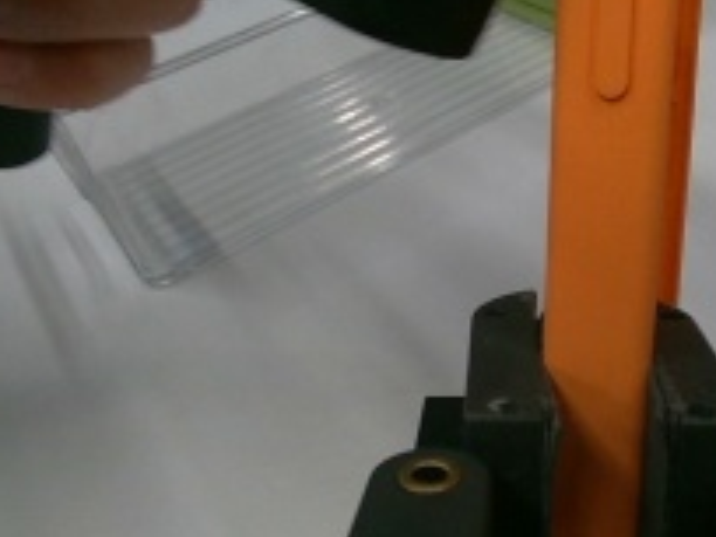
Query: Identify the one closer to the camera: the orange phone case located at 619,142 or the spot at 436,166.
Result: the orange phone case located at 619,142
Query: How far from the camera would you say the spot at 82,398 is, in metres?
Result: 0.261 m
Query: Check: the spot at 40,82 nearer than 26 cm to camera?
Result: yes
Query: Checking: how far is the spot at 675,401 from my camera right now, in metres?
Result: 0.072 m
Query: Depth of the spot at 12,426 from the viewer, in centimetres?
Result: 26.0 cm
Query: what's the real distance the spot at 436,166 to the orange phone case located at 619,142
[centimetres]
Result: 24.1 cm
